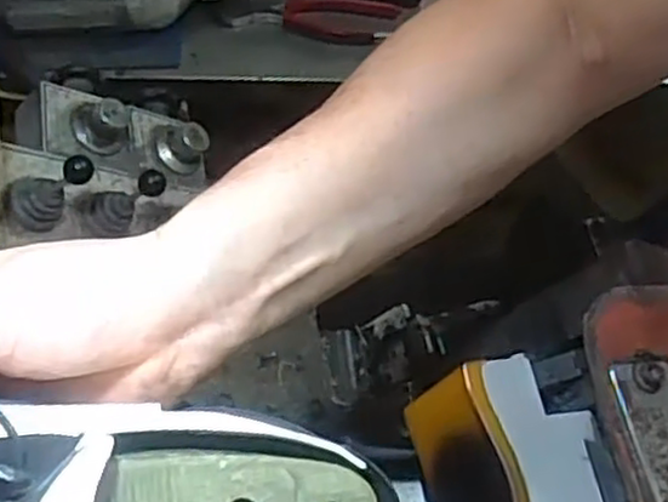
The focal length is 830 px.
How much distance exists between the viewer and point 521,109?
14.21 inches

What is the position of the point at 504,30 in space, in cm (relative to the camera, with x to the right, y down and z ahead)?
(7.4, -9.6, 35.9)

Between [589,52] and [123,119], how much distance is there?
1.414 feet

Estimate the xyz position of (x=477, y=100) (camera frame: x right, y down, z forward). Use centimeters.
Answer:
(5.9, -6.4, 34.7)

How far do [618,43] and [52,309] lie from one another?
0.257 metres

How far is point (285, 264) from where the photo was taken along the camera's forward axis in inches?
12.37

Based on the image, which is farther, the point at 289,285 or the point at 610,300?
the point at 610,300

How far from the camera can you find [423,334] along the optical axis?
59.9cm

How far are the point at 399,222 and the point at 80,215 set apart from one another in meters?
0.374

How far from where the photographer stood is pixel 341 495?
251 millimetres

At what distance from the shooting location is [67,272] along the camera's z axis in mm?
284

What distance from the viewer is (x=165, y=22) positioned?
0.833 metres

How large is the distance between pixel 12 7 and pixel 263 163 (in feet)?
1.969

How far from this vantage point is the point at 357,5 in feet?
2.854

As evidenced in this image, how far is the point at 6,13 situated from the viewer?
0.802 meters

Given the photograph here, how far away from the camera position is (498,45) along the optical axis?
1.165 ft

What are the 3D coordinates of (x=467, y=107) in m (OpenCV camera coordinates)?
(0.055, -0.060, 0.346)

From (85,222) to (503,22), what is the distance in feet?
1.302

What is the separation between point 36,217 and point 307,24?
1.302 ft
